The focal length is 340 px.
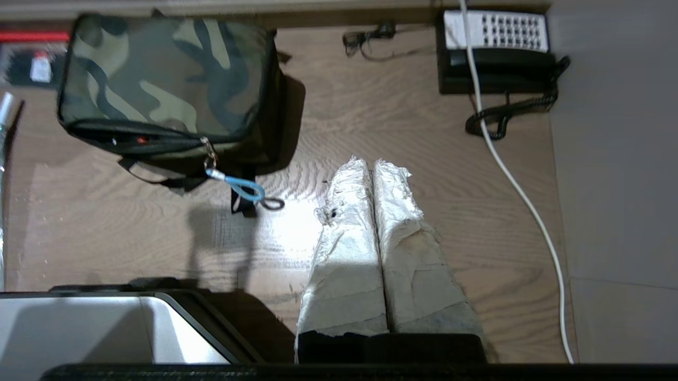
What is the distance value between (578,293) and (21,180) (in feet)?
3.55

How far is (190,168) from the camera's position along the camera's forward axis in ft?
1.94

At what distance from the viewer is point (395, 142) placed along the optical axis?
0.66m

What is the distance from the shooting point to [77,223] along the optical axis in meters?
0.66

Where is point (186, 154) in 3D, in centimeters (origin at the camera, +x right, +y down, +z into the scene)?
(-23.7, -5.8, 52.4)

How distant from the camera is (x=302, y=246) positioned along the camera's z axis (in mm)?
634

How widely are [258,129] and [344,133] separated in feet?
0.65

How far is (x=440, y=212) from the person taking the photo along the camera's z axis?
0.64 m

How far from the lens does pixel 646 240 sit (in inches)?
17.22

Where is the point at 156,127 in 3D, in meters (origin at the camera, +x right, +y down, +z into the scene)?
(-0.275, -0.096, 0.507)

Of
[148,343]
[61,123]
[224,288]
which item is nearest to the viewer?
[148,343]

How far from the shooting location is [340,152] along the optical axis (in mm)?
664

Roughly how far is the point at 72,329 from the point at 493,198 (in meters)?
0.66

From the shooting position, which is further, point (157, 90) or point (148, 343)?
point (157, 90)

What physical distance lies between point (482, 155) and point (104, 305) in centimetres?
63.2

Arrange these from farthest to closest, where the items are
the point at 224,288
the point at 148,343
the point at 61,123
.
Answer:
1. the point at 224,288
2. the point at 61,123
3. the point at 148,343

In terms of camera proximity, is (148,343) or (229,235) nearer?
(148,343)

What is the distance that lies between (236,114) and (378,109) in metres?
0.29

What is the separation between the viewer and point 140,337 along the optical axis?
373 mm

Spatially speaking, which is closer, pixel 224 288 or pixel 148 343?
pixel 148 343

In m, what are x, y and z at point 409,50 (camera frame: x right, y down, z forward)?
(0.140, -0.288, 0.692)

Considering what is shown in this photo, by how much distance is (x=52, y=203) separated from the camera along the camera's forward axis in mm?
672

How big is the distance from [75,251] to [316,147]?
50.8 cm
